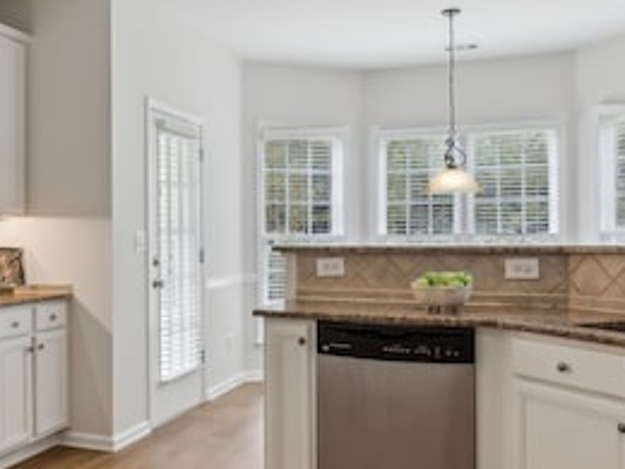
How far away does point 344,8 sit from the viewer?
17.2 feet

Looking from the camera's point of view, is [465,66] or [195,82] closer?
[195,82]

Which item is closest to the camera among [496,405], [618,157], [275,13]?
[496,405]

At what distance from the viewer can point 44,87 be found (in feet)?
14.5

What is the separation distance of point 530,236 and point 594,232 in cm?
50

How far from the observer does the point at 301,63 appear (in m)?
6.86

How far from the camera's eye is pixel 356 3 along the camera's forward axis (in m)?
5.15

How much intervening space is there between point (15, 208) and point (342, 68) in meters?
3.68

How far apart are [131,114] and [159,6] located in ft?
2.85

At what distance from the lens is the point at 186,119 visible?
17.6 feet

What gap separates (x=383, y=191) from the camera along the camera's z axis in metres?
7.16

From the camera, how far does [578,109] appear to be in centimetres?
684

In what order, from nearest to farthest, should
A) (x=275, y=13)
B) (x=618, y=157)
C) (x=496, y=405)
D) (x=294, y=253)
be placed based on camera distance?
(x=496, y=405)
(x=294, y=253)
(x=275, y=13)
(x=618, y=157)

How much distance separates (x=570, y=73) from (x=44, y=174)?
4572 millimetres

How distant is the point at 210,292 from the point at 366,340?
2.83 meters

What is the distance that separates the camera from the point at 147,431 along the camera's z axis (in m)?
4.68

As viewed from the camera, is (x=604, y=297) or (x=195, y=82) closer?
(x=604, y=297)

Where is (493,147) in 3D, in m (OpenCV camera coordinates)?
(1.52, -0.75, 7.05)

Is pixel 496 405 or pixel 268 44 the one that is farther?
pixel 268 44

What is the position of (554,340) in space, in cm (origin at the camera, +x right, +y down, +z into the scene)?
(82, 37, 289)

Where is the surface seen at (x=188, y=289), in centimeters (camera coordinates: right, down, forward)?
(-90, 40, 541)

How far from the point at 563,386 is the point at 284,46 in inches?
161

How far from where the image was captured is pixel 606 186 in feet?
21.8
